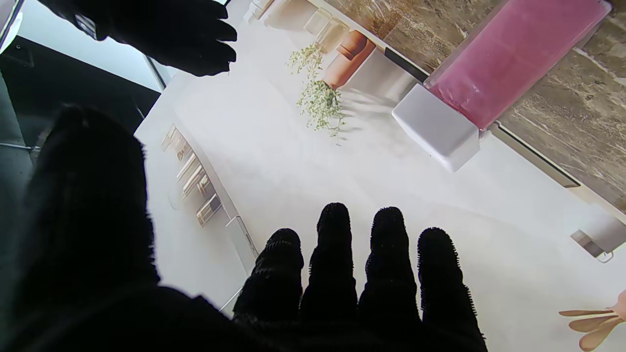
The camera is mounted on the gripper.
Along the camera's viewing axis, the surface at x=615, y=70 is 0.192 meters out.
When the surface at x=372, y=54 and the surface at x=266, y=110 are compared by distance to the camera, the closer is the surface at x=372, y=54.
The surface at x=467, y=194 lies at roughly 0.549 meters from the camera.
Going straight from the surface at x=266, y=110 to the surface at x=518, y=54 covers 0.772 meters.
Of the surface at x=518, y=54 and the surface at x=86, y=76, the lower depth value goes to the surface at x=518, y=54.
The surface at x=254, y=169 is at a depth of 0.854 meters.
